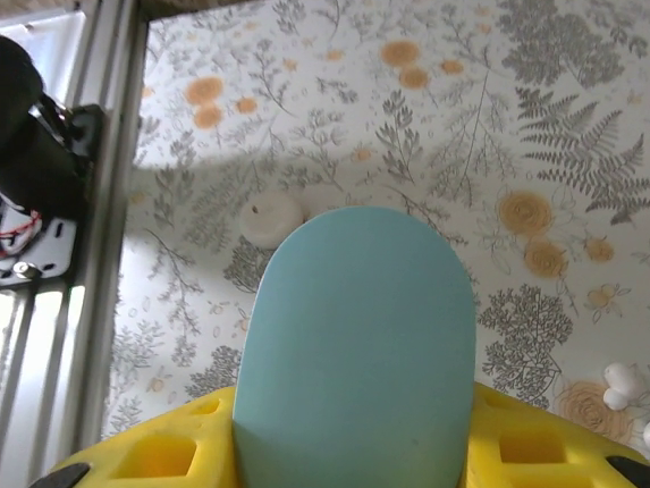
When you look at this picture and think about how far things are from the camera, which would you say is nearer, the metal rail @ (109, 140) or the pale blue case @ (360, 356)? The pale blue case
Tell me how far into the scene pixel (150, 443) sits, measured from the camera. Roughly is fine. 3 in
depth check: pixel (530, 198) vs pixel (463, 402), which is farther Pixel (530, 198)
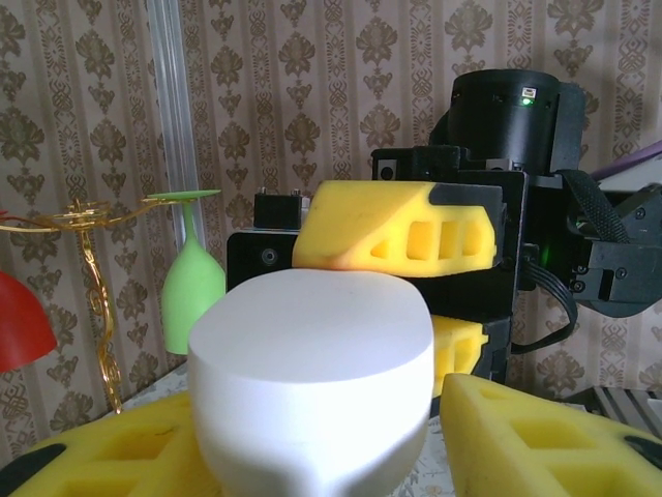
When you look at this picture and think about how far things are from the camera, which would you say is nearer, the white case @ (310, 383) or pixel (447, 426)? The white case @ (310, 383)
Tell me how far into the scene the wallpaper @ (310, 93) sits, measured from the camera. Roughly is fine. 28 in
depth check: pixel (238, 36) vs pixel (48, 71), which is farther Pixel (238, 36)
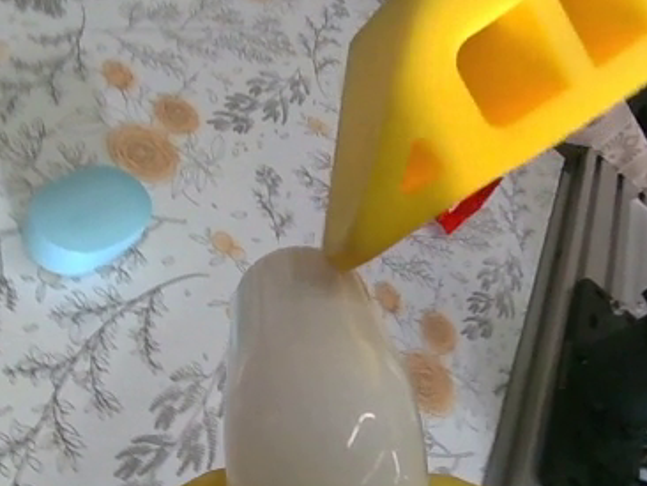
When you look at this picture and think about how far things are from the camera, which would you say is nearer, the blue oval case @ (89, 220) or the white glossy charging case @ (322, 407)? The white glossy charging case
Tell me how far into the scene pixel (152, 80) sits, measured from the camera. Roughly is fine. 16 in
depth check: pixel (439, 189) vs pixel (23, 27), which is farther Pixel (23, 27)
